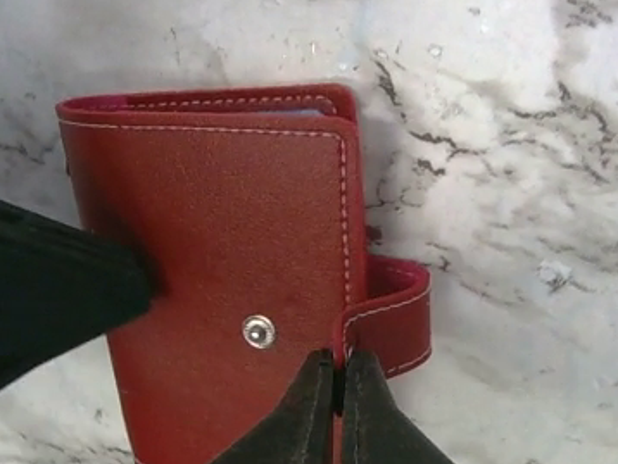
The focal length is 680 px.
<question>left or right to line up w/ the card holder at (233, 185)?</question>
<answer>left</answer>
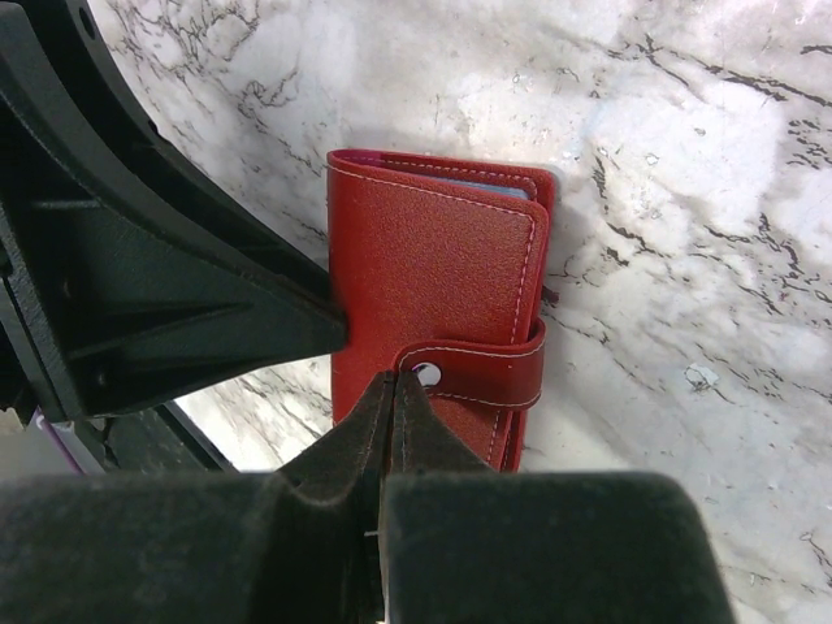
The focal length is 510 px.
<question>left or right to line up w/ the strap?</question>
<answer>right</answer>
